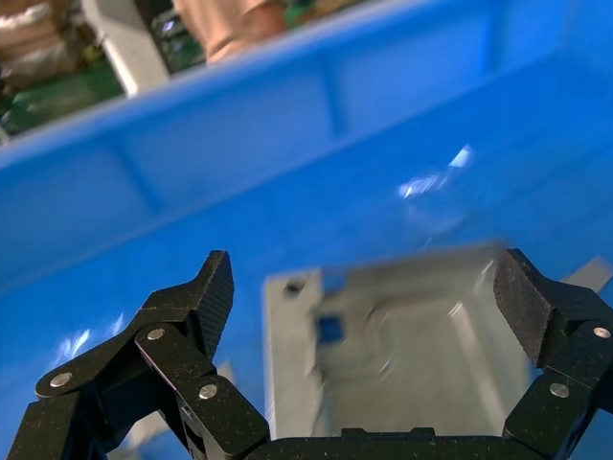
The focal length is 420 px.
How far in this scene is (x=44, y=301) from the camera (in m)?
0.289

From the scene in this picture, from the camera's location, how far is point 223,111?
277 mm

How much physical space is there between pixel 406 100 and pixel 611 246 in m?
0.178

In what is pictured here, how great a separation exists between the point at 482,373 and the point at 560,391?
0.407 ft

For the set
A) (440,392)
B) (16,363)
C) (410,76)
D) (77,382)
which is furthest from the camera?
(410,76)

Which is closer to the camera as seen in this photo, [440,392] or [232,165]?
[440,392]

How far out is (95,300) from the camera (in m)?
0.281

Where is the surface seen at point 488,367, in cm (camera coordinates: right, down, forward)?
(8.8, 6.6, 19.4)

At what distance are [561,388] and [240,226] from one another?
0.787ft

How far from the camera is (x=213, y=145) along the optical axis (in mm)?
289

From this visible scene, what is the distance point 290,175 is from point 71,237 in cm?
15.8

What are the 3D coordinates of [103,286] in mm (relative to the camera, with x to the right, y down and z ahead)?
(-135, 38, 286)

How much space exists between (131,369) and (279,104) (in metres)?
0.220

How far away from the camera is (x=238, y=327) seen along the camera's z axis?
0.246 metres

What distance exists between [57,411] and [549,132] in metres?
0.329

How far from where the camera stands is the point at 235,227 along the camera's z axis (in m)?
0.298

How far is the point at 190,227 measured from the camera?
306 millimetres

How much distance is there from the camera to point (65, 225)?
286 millimetres

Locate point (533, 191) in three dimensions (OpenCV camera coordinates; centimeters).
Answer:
(15.0, -2.6, 26.7)

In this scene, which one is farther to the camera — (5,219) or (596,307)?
(5,219)

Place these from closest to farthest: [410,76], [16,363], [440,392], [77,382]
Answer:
[77,382], [440,392], [16,363], [410,76]

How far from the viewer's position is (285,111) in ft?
0.964

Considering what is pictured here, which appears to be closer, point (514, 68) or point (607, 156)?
point (607, 156)
